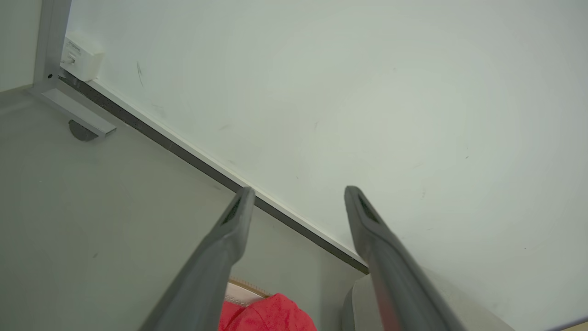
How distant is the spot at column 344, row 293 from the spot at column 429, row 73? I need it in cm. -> 76.9 centimetres
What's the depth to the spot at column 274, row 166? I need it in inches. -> 28.8 inches
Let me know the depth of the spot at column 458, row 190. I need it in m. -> 0.723 metres
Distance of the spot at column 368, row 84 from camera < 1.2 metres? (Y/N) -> Y
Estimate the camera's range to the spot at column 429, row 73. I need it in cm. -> 55.1 centimetres
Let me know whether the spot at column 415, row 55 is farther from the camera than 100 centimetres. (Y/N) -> N
